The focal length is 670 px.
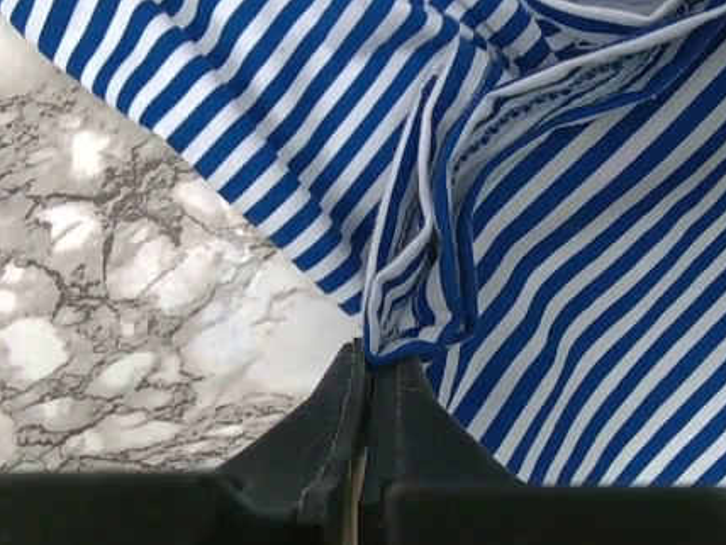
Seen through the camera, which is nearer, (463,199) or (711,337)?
(463,199)

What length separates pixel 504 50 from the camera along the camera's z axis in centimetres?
18.1

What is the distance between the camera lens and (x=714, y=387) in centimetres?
20.4

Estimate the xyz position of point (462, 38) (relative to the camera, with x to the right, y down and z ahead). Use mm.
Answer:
(26, -62, 175)

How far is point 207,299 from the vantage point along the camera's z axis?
0.722ft

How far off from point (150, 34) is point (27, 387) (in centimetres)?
12.7

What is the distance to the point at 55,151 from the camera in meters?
0.21

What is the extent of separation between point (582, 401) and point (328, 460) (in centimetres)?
14.8

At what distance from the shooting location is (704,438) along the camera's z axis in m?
0.21

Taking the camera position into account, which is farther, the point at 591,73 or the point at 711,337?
the point at 711,337

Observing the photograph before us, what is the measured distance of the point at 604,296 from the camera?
0.658 feet

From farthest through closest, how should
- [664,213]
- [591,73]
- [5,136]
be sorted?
[5,136]
[664,213]
[591,73]

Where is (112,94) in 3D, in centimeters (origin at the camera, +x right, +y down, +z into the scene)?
(-6.9, -4.9, 18.9)

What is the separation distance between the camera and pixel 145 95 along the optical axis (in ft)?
0.61

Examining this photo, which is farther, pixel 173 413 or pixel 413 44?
pixel 173 413

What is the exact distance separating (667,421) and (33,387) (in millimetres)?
211

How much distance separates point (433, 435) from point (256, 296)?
0.14 metres

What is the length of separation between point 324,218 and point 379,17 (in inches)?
2.26

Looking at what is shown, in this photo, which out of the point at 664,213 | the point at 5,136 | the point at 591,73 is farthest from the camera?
the point at 5,136

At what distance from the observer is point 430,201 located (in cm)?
15.1

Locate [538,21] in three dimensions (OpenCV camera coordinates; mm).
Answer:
(47, -67, 175)

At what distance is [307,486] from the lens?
0.07m

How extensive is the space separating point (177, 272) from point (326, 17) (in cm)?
9.3
